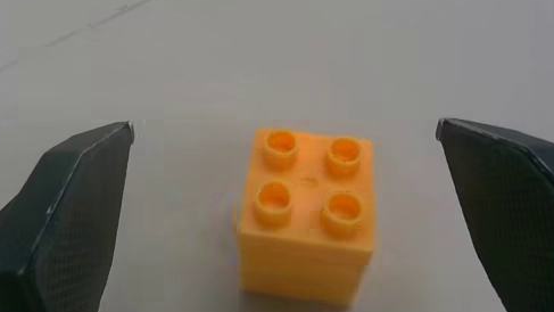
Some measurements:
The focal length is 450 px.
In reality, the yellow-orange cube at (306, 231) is 3.3 cm wide.
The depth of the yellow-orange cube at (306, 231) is 10.9 cm.
